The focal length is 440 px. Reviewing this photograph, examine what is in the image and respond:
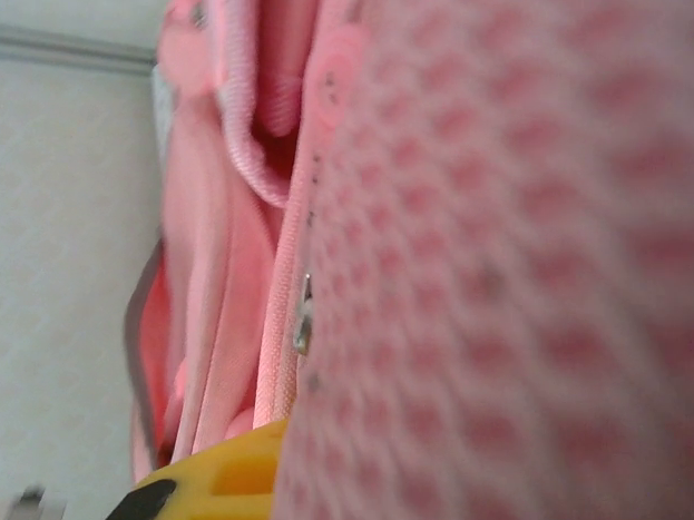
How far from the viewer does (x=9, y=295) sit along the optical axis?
604 mm

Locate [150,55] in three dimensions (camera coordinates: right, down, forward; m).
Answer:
(-0.293, -0.306, 0.652)

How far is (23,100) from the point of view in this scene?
594 mm

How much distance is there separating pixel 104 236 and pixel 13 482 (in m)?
0.379

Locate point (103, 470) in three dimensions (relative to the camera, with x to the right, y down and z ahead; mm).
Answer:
(-394, 340, 698)

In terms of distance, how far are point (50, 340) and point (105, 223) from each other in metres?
0.189

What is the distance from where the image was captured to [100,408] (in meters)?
0.685

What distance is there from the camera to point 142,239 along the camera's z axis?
2.283ft

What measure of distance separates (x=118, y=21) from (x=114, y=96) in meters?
0.154

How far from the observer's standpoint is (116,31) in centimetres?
56.0

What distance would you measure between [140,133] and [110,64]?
0.334ft

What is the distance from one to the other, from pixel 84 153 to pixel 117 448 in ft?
1.540

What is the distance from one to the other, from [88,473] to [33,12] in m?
0.651

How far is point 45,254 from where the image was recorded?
0.623 meters

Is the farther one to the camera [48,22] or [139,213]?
[139,213]

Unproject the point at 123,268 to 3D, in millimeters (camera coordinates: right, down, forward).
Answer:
(-351, 14, 684)

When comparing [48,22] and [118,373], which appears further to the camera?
[118,373]

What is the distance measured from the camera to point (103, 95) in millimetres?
647

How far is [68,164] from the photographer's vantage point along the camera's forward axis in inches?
24.80

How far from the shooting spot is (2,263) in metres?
0.596

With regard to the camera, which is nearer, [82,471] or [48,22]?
[48,22]
